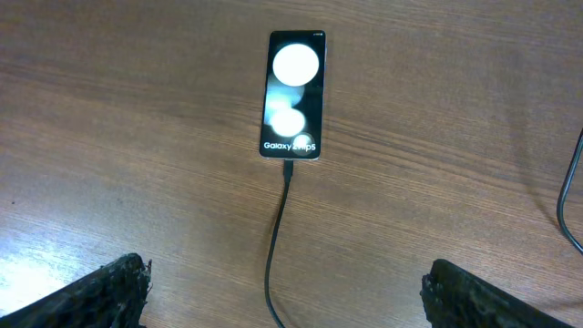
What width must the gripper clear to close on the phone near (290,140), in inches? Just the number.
2.8
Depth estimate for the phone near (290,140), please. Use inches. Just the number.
13.5
